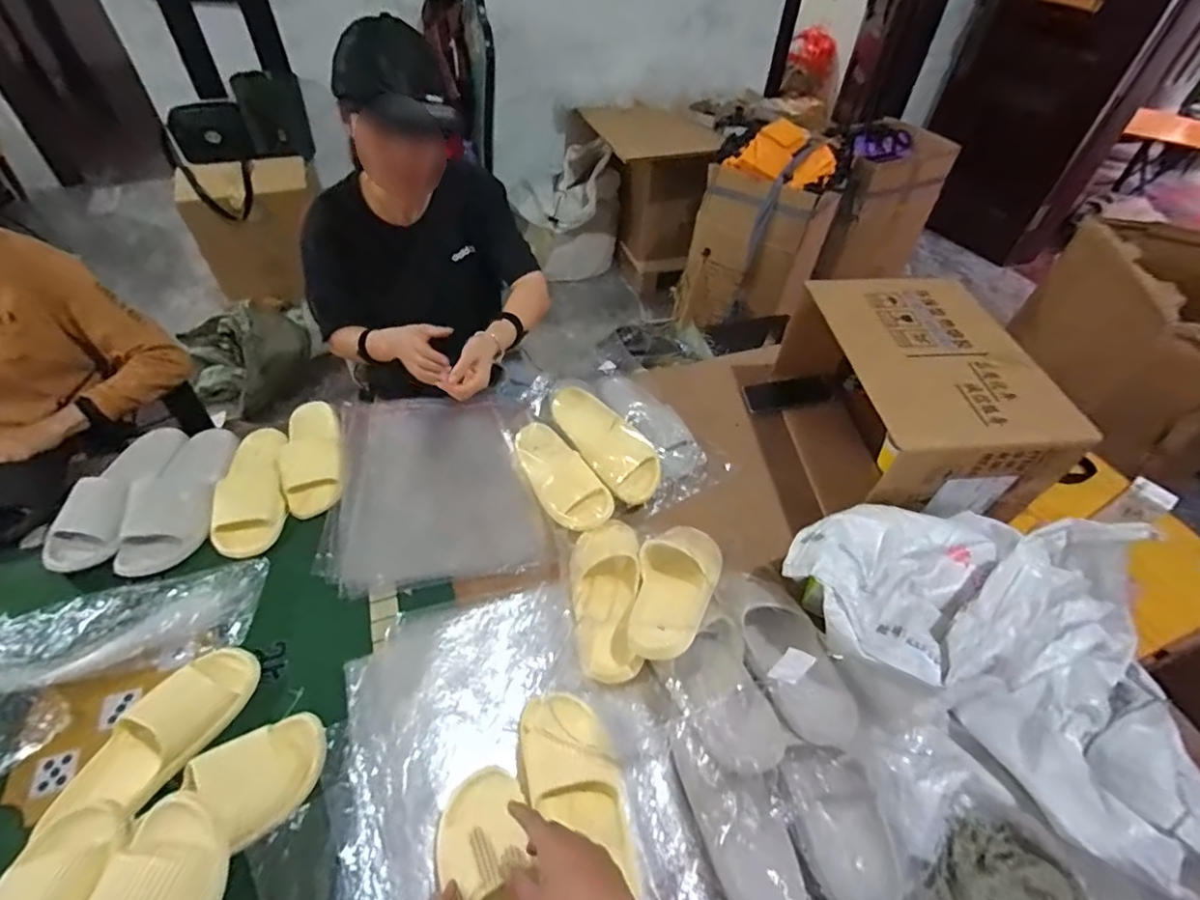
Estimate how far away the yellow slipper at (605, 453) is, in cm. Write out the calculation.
Opposite edges: (562, 386), (653, 495)
Real size parallel to the image plane ≈ 24.5 cm
Apparent size = √((653 − 562)² + (495 − 386)²) = 142 px
Focal length ≈ 540 px
Distance = focal length × real size / apparent size = 540 × 24.5 / 142 = 93.2 cm
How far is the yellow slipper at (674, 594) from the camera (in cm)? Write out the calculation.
Opposite edges: (685, 526), (664, 661)
Real size parallel to the image plane ≈ 19.3 cm
Apparent size = √((685 − 664)² + (661 − 526)²) = 137 px
Distance = focal length × real size / apparent size = 540 × 19.3 / 137 = 76.1 cm
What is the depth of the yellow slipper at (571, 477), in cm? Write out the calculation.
Opposite edges: (519, 430), (599, 527)
Real size parallel to the image plane ≈ 21.5 cm
Apparent size = √((599 − 519)² + (527 − 430)²) = 126 px
Distance = focal length × real size / apparent size = 540 × 21.5 / 126 = 92.1 cm
